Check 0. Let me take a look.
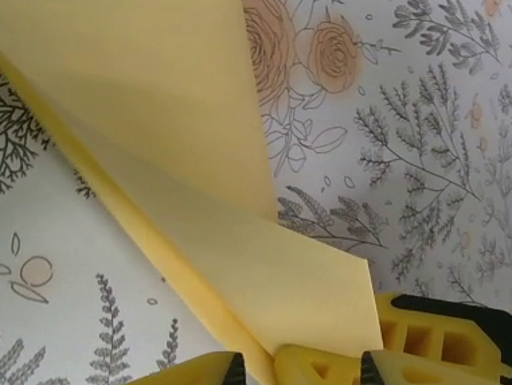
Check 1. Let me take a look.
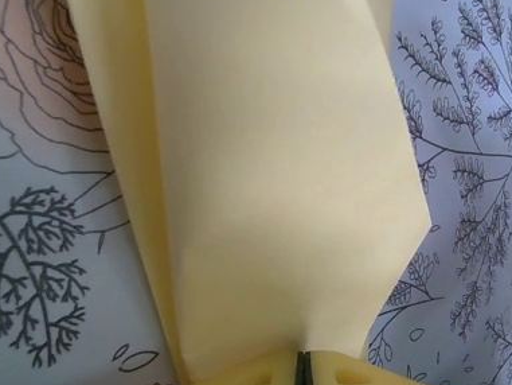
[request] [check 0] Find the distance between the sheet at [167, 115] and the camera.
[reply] approximately 14.3 cm
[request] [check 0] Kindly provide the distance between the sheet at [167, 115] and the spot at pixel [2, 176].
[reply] approximately 4.3 cm
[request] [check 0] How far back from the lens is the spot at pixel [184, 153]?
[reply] approximately 14.8 cm
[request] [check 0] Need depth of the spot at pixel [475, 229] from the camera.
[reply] approximately 28.2 cm
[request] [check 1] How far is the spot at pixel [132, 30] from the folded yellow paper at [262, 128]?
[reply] approximately 2.4 cm
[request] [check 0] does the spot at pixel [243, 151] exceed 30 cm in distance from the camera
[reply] no
